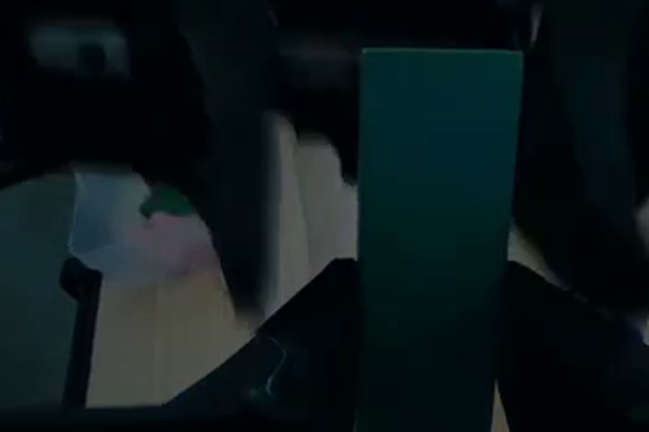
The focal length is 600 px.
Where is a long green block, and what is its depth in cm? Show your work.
Location: (436, 272)
Endpoints: (359, 256), (506, 261)
Span in the image = √((506 − 359)² + (261 − 256)²) = 147 px
True span ≈ 2.3 cm
Depth = focal length × true span ÷ span in the image = 600 × 2.3 ÷ 147 = 9.4 cm
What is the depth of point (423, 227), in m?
0.093
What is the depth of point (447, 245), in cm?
9.4
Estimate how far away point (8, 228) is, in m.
1.982
